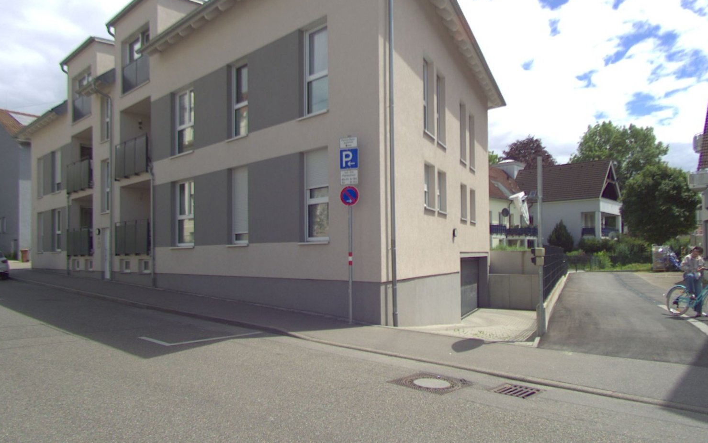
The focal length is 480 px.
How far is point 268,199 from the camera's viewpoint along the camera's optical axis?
40.4 ft

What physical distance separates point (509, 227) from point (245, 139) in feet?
138

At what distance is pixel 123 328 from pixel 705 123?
134 feet

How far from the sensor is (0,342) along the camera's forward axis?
801 cm

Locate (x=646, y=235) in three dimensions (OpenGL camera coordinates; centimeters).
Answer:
(2807, -130, -4527)

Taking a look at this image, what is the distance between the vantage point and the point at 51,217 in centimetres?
2486

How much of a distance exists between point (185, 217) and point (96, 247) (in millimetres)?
7348

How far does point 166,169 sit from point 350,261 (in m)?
9.29

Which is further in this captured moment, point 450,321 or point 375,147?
point 450,321

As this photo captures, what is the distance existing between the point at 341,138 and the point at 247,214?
4451 millimetres

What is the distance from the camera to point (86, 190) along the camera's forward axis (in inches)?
843

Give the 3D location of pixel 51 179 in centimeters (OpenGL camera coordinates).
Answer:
(-1551, 209, -2499)

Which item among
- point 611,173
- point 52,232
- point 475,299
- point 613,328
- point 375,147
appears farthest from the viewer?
point 611,173

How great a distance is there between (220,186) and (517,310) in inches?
519

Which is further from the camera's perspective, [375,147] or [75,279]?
[75,279]

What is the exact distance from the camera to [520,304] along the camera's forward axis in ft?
66.1

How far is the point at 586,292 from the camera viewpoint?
1539 cm

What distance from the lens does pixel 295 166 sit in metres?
11.6

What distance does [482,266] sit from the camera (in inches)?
832

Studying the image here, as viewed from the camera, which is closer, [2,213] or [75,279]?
[75,279]

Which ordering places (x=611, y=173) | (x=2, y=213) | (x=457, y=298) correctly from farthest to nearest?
(x=611, y=173), (x=2, y=213), (x=457, y=298)

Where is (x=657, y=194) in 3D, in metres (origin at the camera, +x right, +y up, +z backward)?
(26.15, 2.26, -40.77)

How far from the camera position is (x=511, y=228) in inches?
1968
